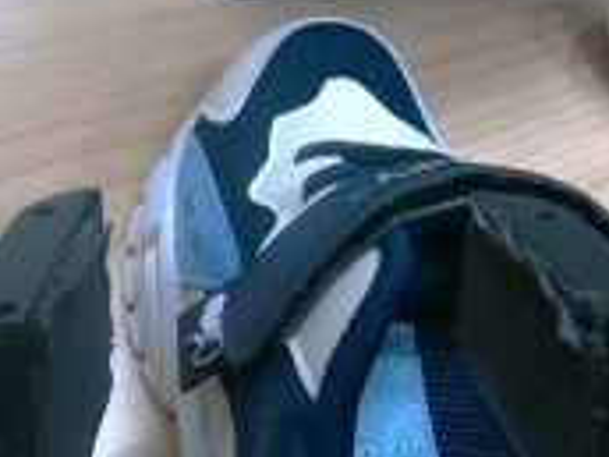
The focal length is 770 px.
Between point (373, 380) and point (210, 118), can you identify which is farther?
point (210, 118)

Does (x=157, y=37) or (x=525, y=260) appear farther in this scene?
(x=157, y=37)

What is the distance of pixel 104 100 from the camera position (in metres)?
0.24

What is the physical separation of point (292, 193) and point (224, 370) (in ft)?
0.16

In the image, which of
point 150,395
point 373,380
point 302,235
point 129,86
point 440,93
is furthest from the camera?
point 440,93

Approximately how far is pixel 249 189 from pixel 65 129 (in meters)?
0.08

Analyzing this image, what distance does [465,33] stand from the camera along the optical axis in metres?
0.34

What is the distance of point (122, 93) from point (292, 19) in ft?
0.28

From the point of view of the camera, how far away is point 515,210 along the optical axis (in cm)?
10.7

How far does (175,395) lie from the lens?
0.18 metres

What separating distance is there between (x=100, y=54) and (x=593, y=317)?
8.29 inches

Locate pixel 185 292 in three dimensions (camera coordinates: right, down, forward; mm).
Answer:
(-28, 15, 178)

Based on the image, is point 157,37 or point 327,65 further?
point 157,37

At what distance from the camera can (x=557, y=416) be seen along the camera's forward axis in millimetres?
87

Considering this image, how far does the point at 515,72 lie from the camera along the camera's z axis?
13.29 inches

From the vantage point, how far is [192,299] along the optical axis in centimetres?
17.5

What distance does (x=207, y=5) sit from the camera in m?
0.29

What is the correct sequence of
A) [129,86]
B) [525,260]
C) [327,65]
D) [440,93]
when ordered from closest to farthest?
[525,260], [327,65], [129,86], [440,93]

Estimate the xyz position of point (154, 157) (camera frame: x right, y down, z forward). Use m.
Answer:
(-0.048, -0.022, 0.240)

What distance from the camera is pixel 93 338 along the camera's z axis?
0.10 m

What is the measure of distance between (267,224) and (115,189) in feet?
0.24

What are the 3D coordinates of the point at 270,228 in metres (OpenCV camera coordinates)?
(-0.008, 0.000, 0.172)

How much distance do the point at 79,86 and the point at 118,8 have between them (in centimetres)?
4.2
